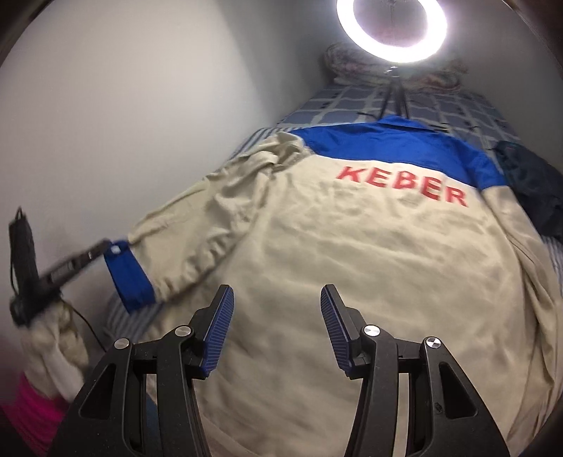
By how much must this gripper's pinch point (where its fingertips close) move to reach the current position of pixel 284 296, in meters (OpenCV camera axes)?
(0.011, 0.039, 0.120)

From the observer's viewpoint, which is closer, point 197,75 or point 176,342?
point 176,342

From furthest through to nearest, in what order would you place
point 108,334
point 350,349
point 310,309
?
point 108,334, point 310,309, point 350,349

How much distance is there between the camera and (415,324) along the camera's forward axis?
0.182 metres

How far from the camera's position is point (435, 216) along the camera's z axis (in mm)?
258

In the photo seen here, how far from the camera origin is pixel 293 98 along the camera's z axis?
2.537ft

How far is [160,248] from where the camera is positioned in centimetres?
37.6

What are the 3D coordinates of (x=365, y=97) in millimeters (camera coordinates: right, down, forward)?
(362, -542, 685)

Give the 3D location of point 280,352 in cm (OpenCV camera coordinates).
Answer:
(0.7, 12.7, 20.4)

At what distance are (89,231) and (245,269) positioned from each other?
0.347 m

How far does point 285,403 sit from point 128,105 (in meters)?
0.562

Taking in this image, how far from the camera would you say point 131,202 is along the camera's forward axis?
1.312ft

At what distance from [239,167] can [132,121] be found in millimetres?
273

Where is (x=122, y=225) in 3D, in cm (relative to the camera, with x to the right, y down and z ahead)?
(-33.4, -1.7, 39.2)

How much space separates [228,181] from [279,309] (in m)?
0.315

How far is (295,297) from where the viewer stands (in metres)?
0.242

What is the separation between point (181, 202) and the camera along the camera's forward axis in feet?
1.501

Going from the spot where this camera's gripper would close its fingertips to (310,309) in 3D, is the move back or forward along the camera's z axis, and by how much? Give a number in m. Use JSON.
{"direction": "forward", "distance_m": 0.097}

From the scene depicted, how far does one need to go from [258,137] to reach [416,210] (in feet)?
1.530

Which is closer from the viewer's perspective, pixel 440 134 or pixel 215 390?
pixel 215 390

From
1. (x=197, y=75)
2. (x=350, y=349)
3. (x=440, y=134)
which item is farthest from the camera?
(x=197, y=75)

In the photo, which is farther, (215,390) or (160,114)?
(160,114)

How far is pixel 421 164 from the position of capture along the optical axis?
1.081 feet

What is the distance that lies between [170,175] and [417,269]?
20.62 inches

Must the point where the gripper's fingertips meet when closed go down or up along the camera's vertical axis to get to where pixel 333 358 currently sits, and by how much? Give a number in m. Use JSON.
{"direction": "down", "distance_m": 0.091}

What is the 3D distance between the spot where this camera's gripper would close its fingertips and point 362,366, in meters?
0.078

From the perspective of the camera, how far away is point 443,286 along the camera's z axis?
0.638 feet
